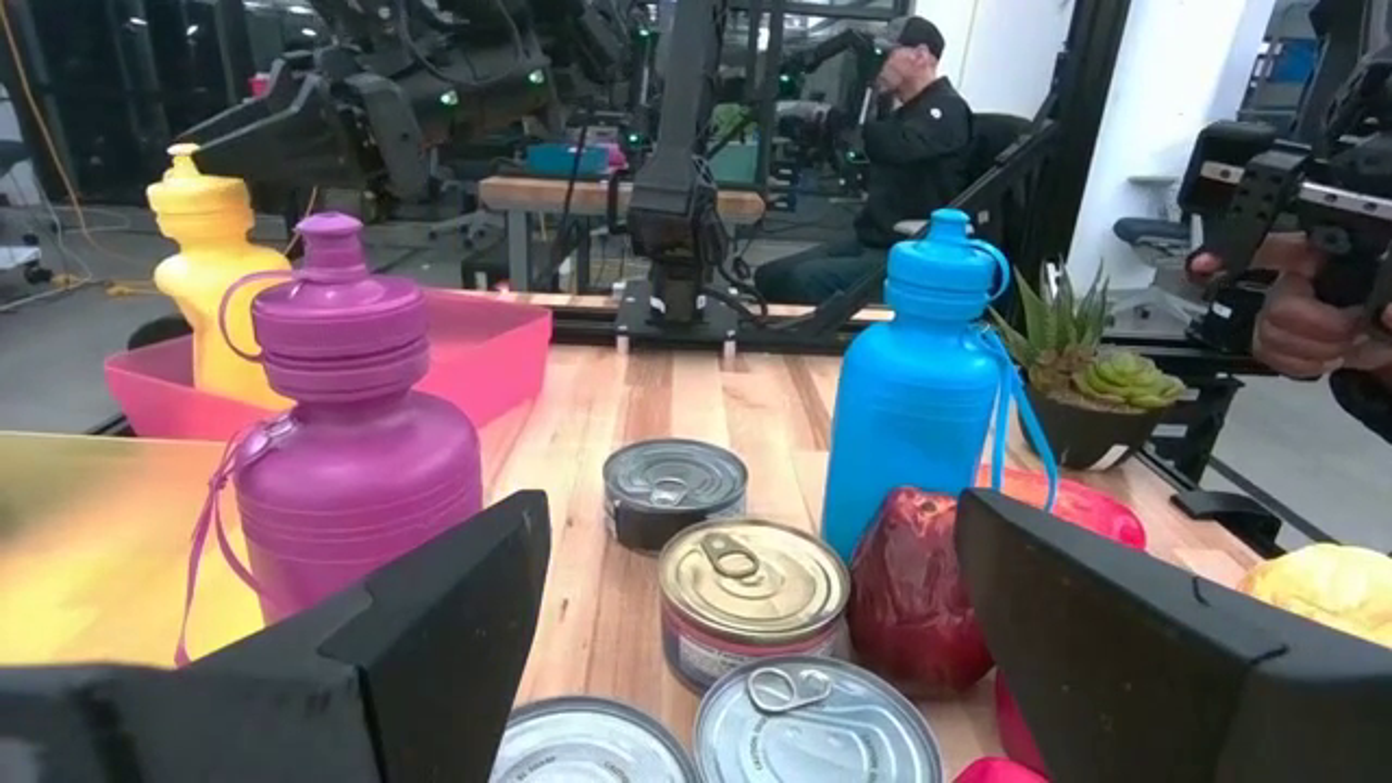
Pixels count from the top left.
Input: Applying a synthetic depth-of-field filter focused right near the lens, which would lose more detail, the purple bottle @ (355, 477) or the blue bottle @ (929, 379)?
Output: the blue bottle
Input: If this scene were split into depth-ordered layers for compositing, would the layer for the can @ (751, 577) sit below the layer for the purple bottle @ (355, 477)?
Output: yes
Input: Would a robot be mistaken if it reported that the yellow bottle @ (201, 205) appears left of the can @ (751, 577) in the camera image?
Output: no
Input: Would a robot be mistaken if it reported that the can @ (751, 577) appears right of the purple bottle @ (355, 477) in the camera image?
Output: no
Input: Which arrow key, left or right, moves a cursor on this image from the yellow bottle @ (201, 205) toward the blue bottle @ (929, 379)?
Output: right
